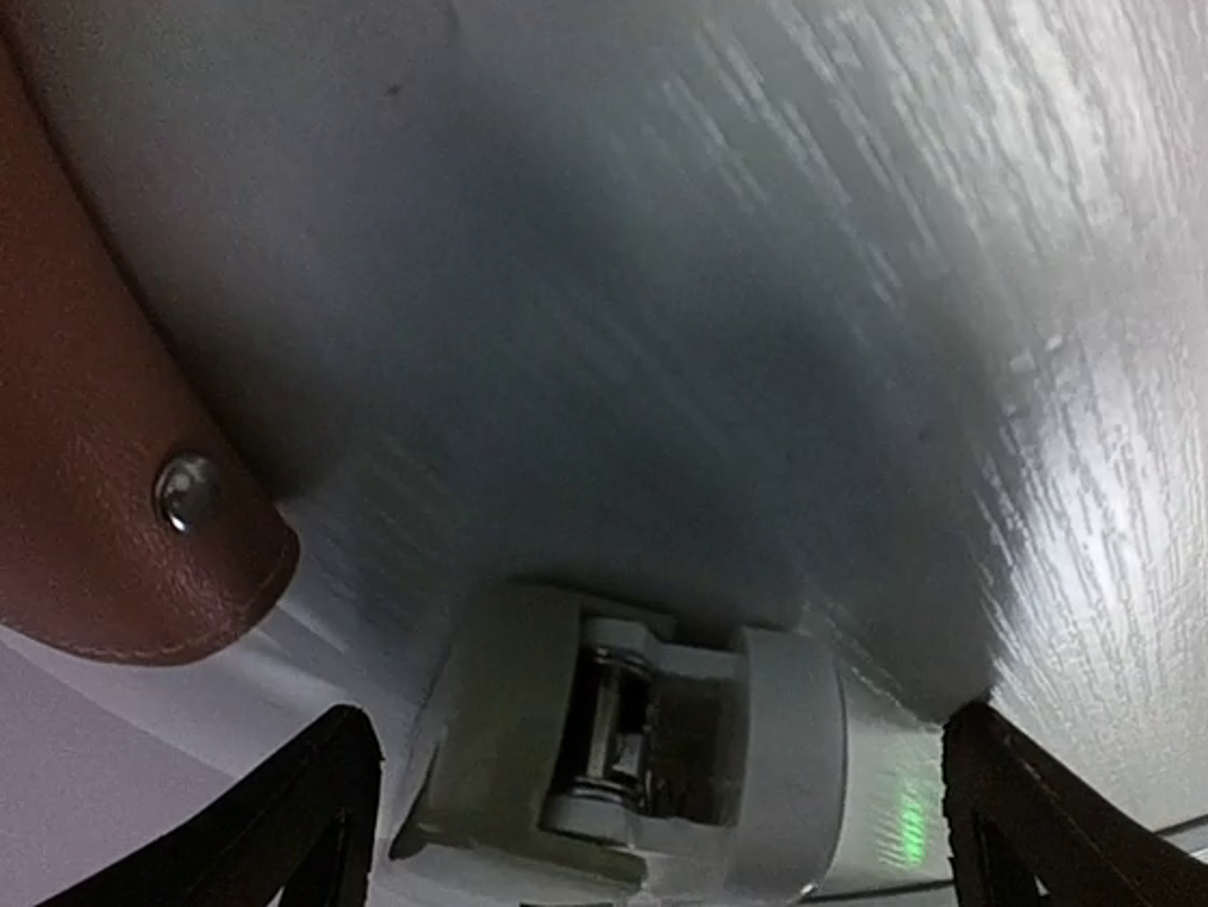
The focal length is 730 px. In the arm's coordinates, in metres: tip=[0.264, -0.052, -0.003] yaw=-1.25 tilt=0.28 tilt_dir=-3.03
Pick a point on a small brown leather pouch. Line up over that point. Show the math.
Small brown leather pouch: pixel (108, 455)
Going straight down, the gripper lands at: (676, 703)
Gap right in the image ≈ -0.044 m
Gap up in the image ≈ 0.065 m
Image right, in the arm's axes = (cos(yaw), sin(yaw)) = (cos(-1.25), sin(-1.25)) = (0.315, -0.949)
Image up, in the arm's axes = (-sin(yaw), cos(yaw)) = (0.949, 0.315)
Move = gap right × image right + gap up × image up = -0.044 × (0.315, -0.949) + 0.065 × (0.949, 0.315) = (0.048, 0.062) m
Goal = tip + move = (0.264, -0.052) + (0.048, 0.062) = (0.312, 0.010) m
Length of the move = √(0.048² + 0.062²) = 0.078 m
Lined up to begin with (within 0.02 m)? 0.078 ≥ 0.02, so no
